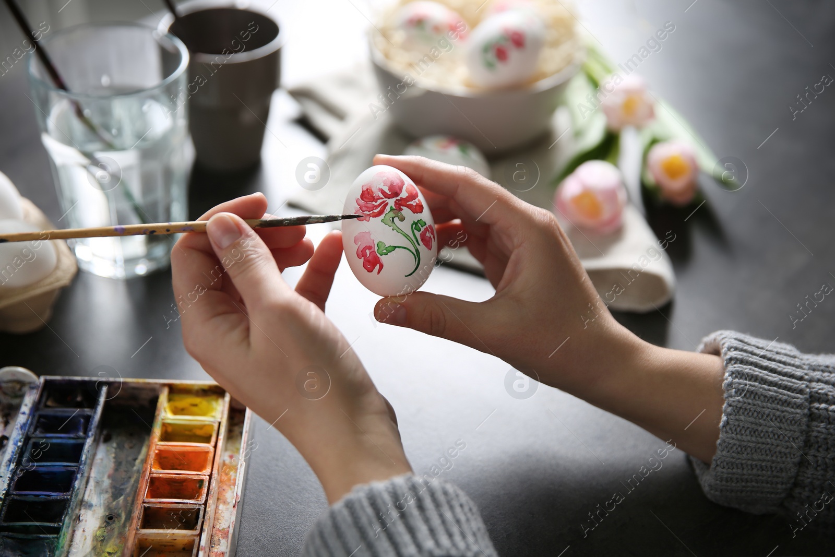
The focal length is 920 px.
1. How long is the glass of water physically?
(a) 13 centimetres
(b) 24 centimetres
(a)
2. Give the depth of the beige cloth napkin relative to the camera.
(a) 36 centimetres
(b) 56 centimetres
(b)
3. 5 centimetres wide hole, the glass of water pass or not
(a) Yes
(b) No
(b)
4. How far should the jaws open to grab the white egg at (x=389, y=233)?
(a) 6 centimetres
(b) 4 centimetres
(b)
5. How broad is the decorated egg in nest at (x=505, y=48)?
(a) 1 centimetre
(b) 2 centimetres
(c) 4 centimetres
(c)
6. How far into the scene is the glass of water, counting from the camera?
(a) 88 centimetres
(b) 46 centimetres
(b)
